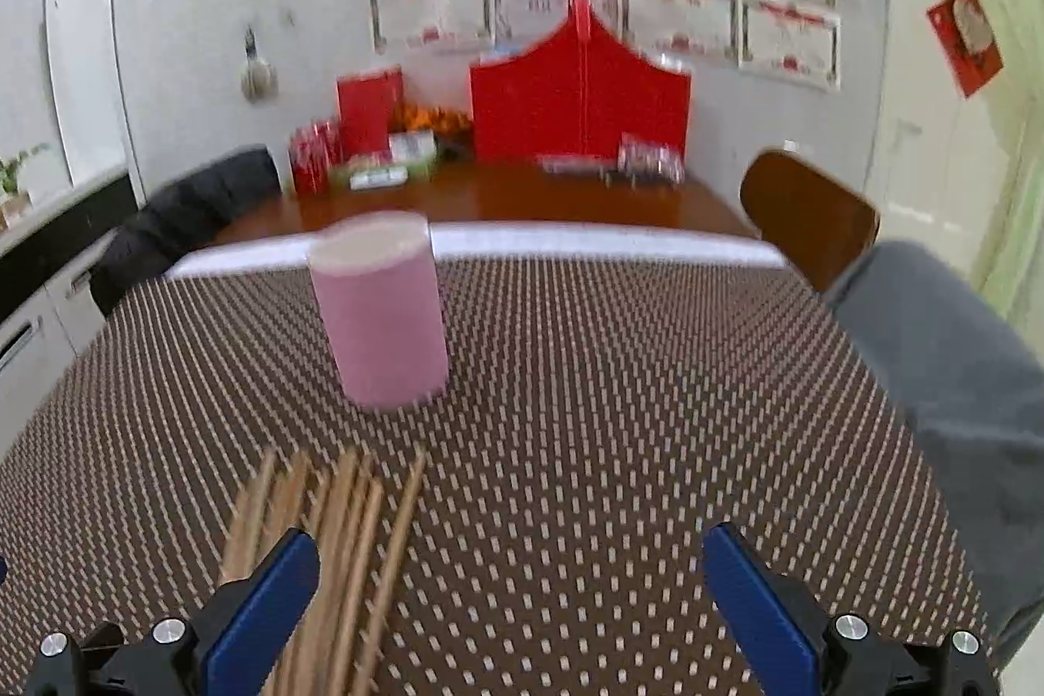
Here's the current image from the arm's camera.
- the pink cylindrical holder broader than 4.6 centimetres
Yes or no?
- yes
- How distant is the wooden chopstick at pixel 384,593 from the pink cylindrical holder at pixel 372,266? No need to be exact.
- I'd say 17 centimetres.
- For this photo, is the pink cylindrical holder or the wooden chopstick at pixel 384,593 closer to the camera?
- That's the wooden chopstick.
